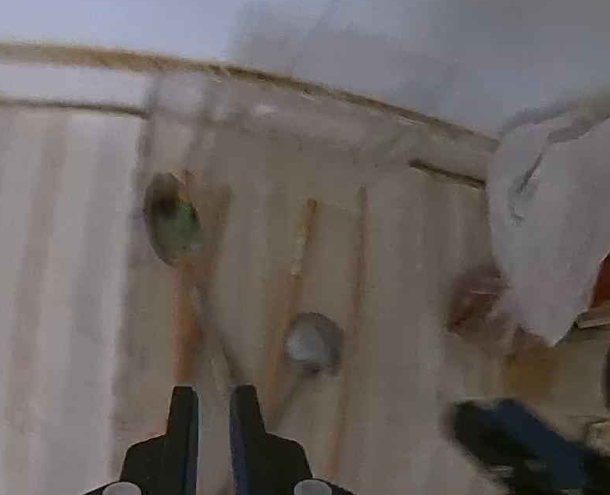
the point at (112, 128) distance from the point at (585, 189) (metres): 0.282
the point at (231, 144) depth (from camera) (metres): 0.301
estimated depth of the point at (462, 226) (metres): 0.366
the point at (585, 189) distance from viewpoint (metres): 0.236
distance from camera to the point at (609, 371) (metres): 0.259
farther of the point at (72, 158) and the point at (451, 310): point at (451, 310)
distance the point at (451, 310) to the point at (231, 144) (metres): 0.195
